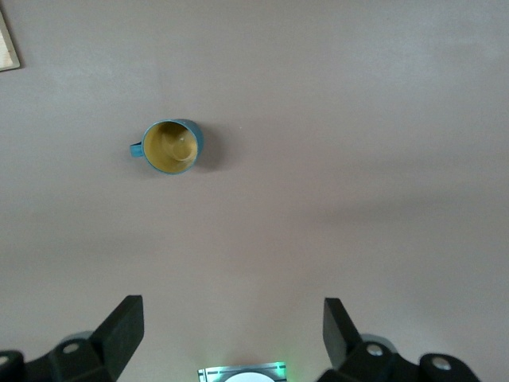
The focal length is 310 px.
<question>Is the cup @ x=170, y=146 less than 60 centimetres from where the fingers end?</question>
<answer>Yep.</answer>
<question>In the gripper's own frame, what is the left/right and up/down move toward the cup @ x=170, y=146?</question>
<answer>Left by 13.8 centimetres / up by 9.5 centimetres.</answer>
